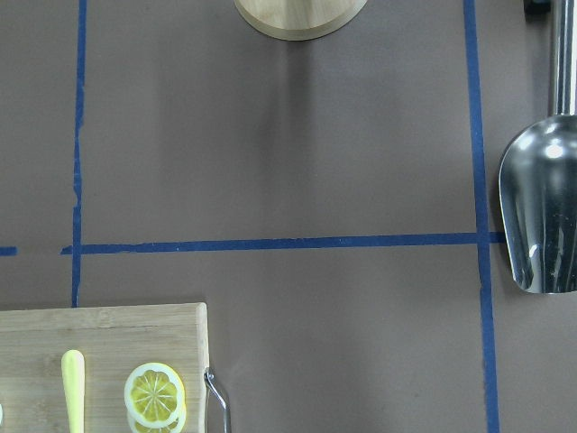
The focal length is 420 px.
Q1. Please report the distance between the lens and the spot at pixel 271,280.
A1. Approx. 0.402 m

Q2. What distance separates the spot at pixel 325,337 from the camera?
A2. Approx. 0.390 m

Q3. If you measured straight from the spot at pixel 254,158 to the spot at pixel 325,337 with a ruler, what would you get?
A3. Approx. 0.186 m

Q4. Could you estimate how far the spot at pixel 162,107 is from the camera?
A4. Approx. 0.434 m

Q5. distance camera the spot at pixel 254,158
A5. Approx. 0.414 m

